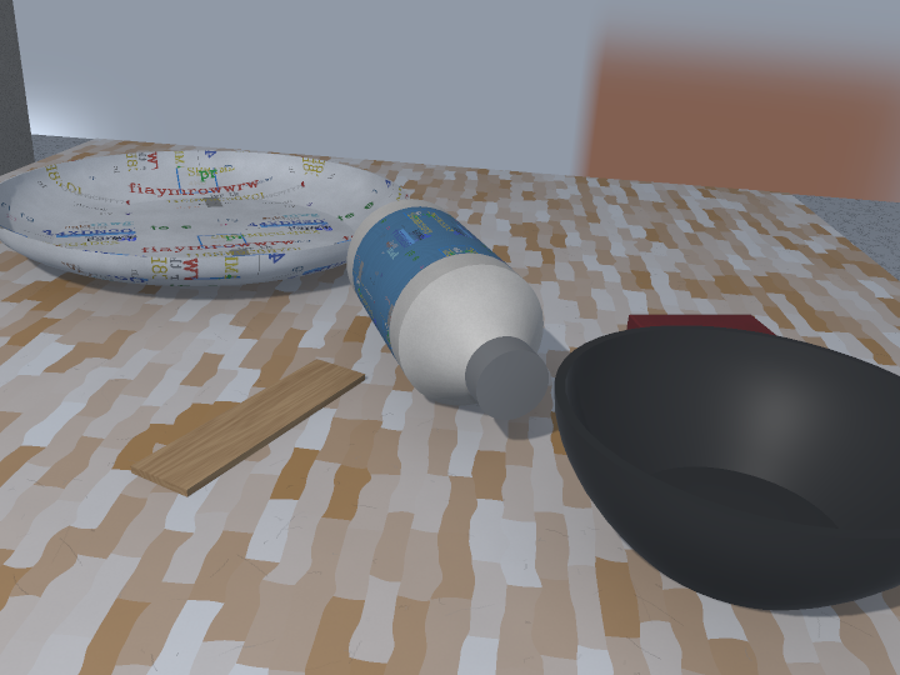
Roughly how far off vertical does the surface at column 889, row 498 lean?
36°
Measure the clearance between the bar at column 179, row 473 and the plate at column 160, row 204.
7.6 centimetres
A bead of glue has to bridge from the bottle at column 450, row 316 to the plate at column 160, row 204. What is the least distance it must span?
2.9 centimetres
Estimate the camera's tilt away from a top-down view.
66°
